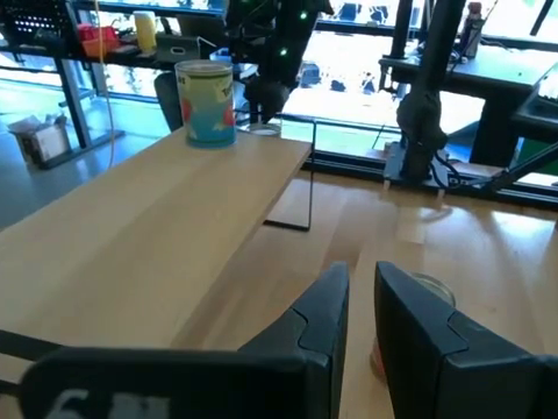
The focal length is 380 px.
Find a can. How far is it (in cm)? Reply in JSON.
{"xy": [202, 75], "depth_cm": 43.3}
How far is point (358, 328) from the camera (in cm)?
44.3
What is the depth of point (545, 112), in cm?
102.8
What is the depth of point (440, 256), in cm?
57.3
